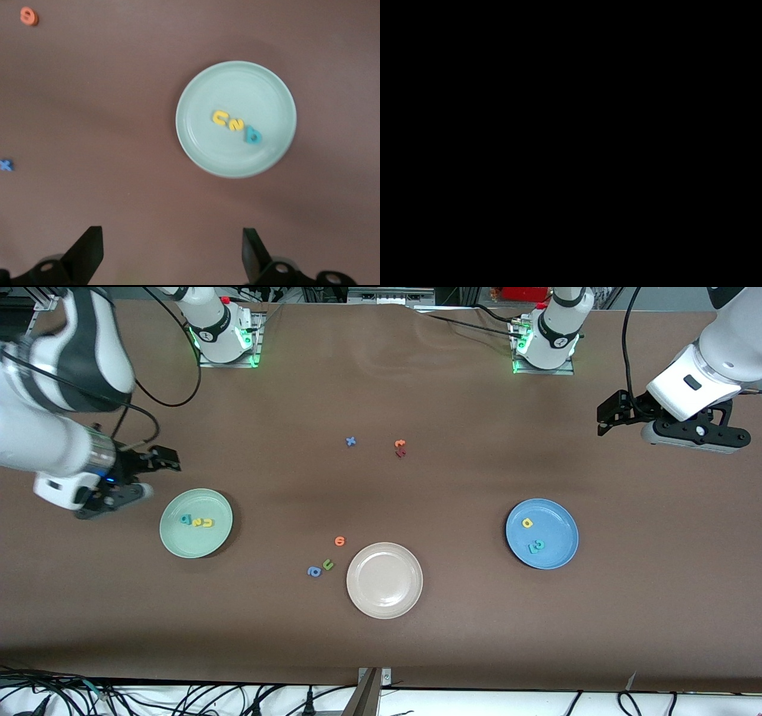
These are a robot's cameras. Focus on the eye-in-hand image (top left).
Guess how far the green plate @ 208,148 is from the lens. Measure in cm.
about 44.3 cm
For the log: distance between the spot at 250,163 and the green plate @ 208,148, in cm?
about 8.2 cm
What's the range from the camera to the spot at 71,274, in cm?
about 11.1 cm
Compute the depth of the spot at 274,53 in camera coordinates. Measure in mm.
about 388 mm
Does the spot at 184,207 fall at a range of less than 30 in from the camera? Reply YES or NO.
YES
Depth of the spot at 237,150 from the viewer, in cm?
about 43.9 cm
